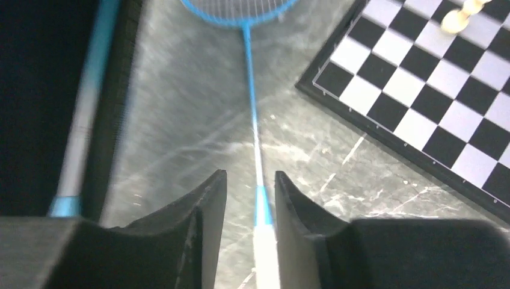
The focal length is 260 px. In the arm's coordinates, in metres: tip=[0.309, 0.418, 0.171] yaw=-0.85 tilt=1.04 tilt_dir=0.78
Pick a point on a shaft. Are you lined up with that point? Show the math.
Shaft: at (257, 140)
Spot straight below the gripper: (269, 181)
Gap right in the picture ≈ -0.015 m
Gap up in the picture ≈ 0.050 m
Picture right, in the arm's axes = (cos(yaw), sin(yaw)) = (cos(-0.85), sin(-0.85)) = (0.660, -0.751)
Picture up, in the arm's axes = (-sin(yaw), cos(yaw)) = (0.751, 0.660)
Move = gap right * picture right + gap up * picture up = -0.015 * (0.660, -0.751) + 0.050 * (0.751, 0.660) = (0.028, 0.044) m
New position = tip + move = (0.309, 0.418) + (0.028, 0.044) = (0.337, 0.462) m
Length of the move = sqrt(0.028^2 + 0.044^2) = 0.052 m
Lined up (within 0.02 m)? 0.052 >= 0.02, so no
